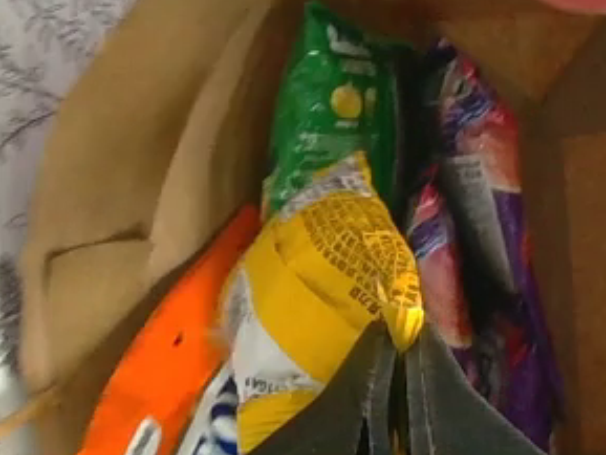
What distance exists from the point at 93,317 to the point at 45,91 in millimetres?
68

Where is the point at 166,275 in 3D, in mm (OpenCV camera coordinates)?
(-39, 14, 245)

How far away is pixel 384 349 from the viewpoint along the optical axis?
0.129 m

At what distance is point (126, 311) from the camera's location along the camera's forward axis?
0.796 ft

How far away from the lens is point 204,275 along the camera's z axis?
239mm

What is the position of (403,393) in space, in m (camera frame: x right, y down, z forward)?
(0.015, 0.025, 0.122)

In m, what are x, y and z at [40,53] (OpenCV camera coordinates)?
(-0.076, -0.051, 0.252)

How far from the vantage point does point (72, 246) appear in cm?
23.6

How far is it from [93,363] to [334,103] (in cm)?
10.2

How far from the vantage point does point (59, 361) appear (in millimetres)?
242

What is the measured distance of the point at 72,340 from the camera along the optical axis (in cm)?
24.1

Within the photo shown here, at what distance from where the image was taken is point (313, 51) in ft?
0.745

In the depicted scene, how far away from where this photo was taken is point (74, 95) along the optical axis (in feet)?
0.741

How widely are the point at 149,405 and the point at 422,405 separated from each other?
139 mm

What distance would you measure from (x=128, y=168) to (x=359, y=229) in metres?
0.099

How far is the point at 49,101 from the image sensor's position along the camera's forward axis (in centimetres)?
25.2
